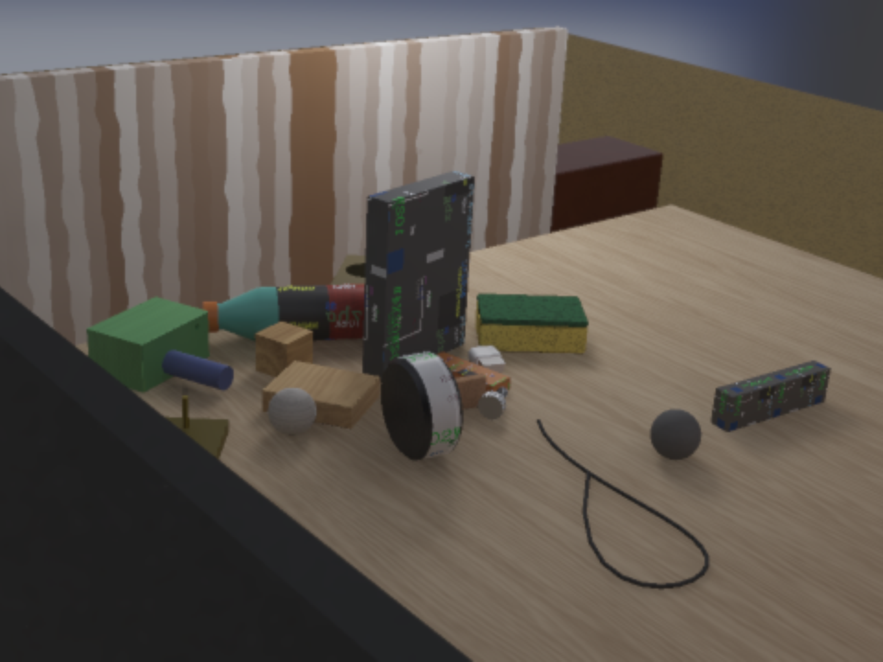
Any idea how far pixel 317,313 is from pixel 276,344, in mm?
74 mm.
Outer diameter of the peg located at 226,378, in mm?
22 mm.
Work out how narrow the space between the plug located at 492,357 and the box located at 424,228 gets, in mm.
24 mm.
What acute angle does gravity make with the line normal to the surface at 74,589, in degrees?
90°.
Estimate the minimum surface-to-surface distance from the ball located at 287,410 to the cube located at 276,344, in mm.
79 mm.
